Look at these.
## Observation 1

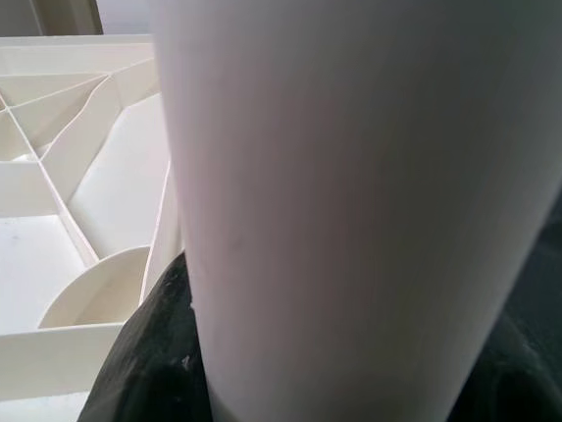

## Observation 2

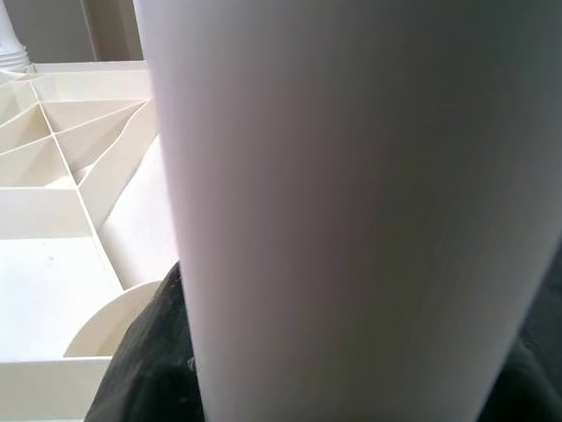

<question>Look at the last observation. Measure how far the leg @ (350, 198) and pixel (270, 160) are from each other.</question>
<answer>1.0 cm.</answer>
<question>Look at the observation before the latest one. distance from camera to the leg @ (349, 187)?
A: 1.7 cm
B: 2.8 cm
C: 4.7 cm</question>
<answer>C</answer>
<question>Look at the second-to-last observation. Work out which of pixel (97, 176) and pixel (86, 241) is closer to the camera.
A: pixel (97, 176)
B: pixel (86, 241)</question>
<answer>B</answer>
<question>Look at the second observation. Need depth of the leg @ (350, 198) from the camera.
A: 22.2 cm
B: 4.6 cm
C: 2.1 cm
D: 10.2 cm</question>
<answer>B</answer>
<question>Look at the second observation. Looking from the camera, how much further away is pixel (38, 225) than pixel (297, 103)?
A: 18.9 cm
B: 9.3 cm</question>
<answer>A</answer>
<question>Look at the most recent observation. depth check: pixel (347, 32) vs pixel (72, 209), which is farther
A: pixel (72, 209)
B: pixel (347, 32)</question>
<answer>A</answer>
